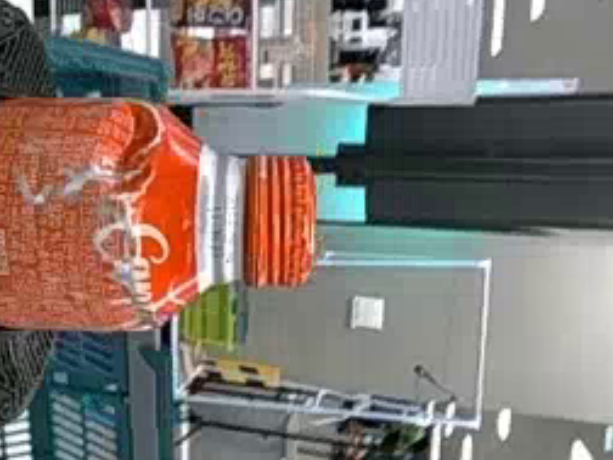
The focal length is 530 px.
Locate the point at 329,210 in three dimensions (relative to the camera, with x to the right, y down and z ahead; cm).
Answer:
(8.8, -8.2, 219.0)

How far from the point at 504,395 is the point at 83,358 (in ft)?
6.584

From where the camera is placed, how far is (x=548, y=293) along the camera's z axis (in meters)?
2.074

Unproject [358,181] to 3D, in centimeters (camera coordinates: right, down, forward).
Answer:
(12.9, -12.6, 136.6)

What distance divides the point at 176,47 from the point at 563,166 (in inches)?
40.73

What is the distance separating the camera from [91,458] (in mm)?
513

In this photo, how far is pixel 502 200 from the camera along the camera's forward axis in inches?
54.48

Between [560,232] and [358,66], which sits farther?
[358,66]

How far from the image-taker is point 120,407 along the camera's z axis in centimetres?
49.6

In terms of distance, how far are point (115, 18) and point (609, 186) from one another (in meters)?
1.326

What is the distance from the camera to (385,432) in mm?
5911

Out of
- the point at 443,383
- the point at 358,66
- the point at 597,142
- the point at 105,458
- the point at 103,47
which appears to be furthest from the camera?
the point at 358,66

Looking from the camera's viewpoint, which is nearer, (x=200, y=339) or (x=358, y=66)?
(x=200, y=339)

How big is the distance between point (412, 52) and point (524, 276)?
1.063 m

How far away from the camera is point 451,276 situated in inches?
83.53

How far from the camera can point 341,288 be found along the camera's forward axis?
220.3cm

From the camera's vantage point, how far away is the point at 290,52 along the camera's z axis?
4.253 feet

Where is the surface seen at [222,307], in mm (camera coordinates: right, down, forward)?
(-313, 285, 1929)

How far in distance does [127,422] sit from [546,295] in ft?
6.236

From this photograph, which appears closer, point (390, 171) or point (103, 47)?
point (103, 47)

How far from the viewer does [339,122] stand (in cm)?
213.1

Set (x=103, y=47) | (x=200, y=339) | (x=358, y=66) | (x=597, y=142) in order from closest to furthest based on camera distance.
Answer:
(x=103, y=47)
(x=597, y=142)
(x=200, y=339)
(x=358, y=66)

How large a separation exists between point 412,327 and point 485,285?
37.6 centimetres
